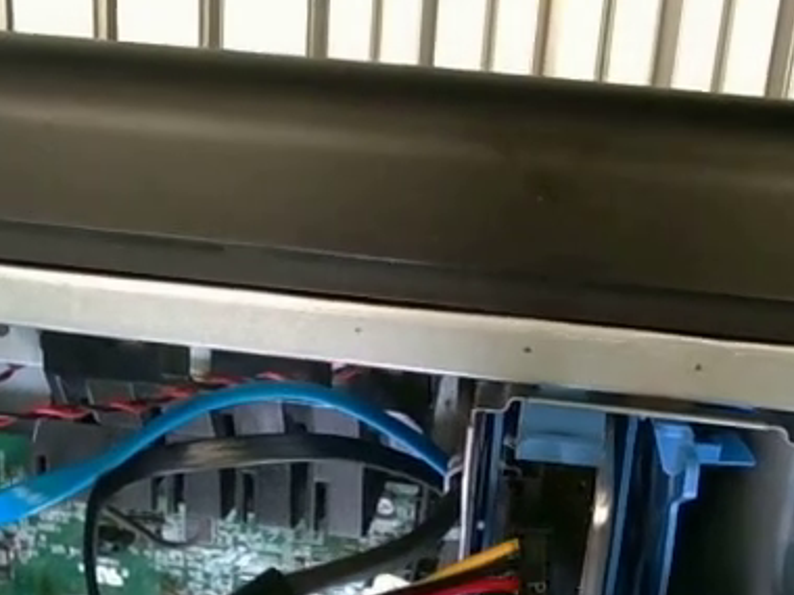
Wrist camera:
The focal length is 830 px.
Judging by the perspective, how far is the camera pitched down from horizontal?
73°
